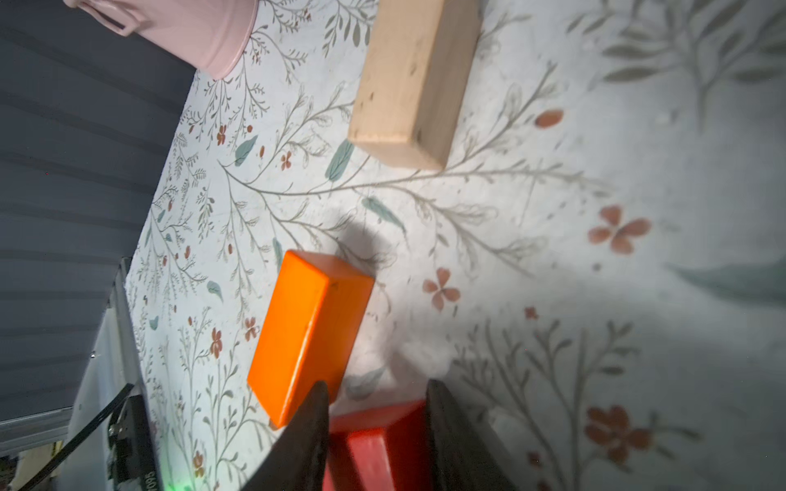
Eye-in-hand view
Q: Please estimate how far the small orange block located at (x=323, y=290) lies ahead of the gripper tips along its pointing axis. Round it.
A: 2 cm
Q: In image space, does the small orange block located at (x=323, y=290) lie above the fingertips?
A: yes
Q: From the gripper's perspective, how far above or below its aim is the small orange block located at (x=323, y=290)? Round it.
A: up 3 cm
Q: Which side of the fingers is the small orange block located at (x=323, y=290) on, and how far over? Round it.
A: left 2 cm
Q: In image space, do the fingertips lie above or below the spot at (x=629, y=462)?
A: above
